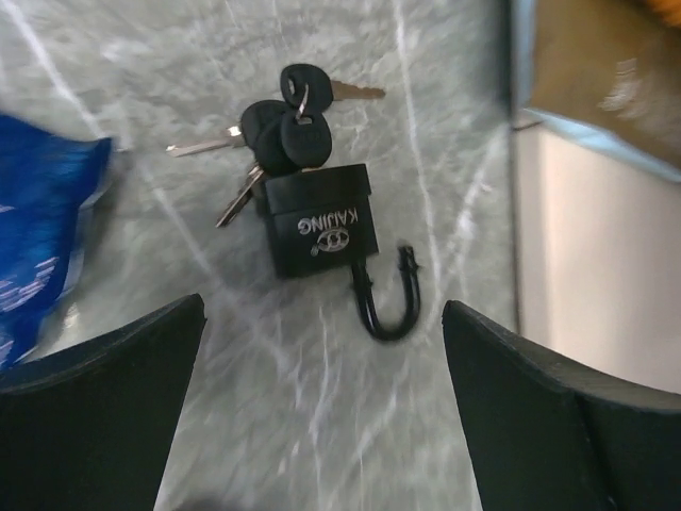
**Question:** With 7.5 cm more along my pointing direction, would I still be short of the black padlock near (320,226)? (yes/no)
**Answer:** no

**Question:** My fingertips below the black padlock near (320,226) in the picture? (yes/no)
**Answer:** yes

